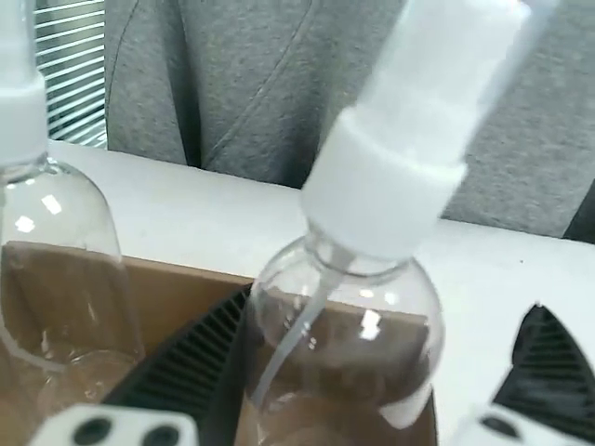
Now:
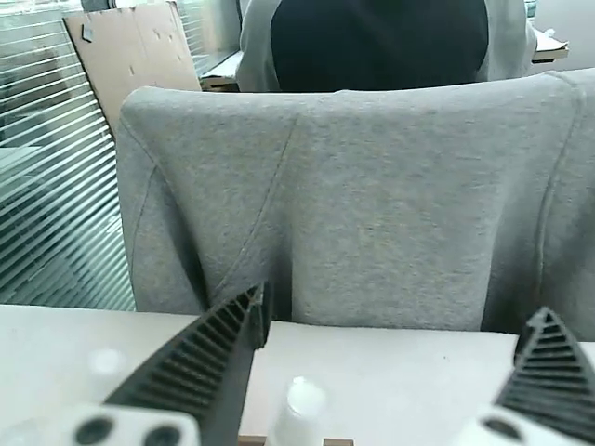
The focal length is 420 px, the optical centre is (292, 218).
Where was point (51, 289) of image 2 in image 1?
hidden
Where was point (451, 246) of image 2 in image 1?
[569, 101]
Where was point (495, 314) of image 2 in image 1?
[581, 229]
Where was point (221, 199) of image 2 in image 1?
[245, 1]
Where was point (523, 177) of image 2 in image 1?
out of view
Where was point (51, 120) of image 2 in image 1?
out of view
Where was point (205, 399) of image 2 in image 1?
on the gripper
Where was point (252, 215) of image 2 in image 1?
[284, 33]
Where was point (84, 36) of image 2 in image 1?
out of view
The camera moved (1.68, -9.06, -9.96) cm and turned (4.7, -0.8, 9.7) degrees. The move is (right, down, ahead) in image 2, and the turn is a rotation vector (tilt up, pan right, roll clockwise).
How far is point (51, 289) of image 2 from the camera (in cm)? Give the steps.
In image 1: hidden, so can't triangulate
Depth ~ 87.2 cm
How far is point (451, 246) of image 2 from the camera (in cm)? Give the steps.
In image 1: (569, 101)
Lens distortion: small
Corrected for the turn = (569, 101) rotated by (-4.7, 0.8, -9.7) degrees = (550, 92)
Shift in y = 92 - 246 = -154 px
Pixels from centre = 92 - 218 = -126 px
Depth = (focal length * move down - pixels from centre * move ahead) / shift = (420 * (-9.06) - (-126) * (-9.96)) / (-154) = (-3805.2 - 1254.96) / (-154) = -5060.16 / (-154) = 32.9 cm
